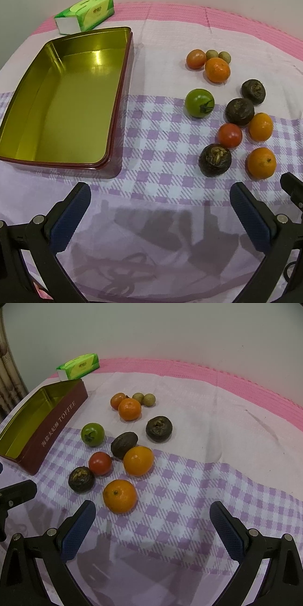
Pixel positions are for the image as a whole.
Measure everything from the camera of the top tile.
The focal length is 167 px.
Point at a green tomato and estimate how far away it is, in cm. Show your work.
Pixel: (199, 103)
Edge pixels: (199, 88), (199, 118)
Apparent size = 118 − 88 = 30 px
True size ≈ 3.8 cm
Distance = focal length × true size / apparent size = 167 × 3.8 / 30 = 21.2 cm
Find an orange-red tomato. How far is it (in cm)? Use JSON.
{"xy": [196, 59], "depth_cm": 24.1}
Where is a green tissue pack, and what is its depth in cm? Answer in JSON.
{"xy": [86, 14], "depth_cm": 28.0}
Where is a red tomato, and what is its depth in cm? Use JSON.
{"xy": [229, 135], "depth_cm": 18.0}
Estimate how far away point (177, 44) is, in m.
0.292
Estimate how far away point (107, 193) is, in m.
0.172
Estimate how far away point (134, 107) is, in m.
0.223
